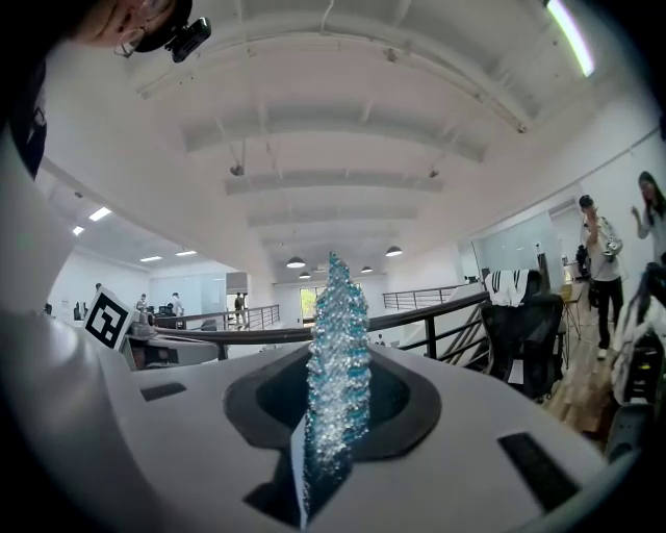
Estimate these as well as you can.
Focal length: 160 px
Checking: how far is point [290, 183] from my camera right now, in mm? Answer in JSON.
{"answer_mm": 3215}

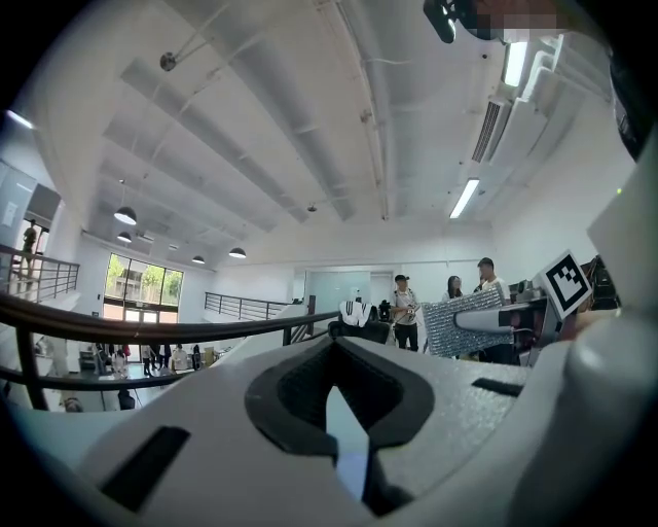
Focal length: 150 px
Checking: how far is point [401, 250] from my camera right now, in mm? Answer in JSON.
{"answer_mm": 3903}

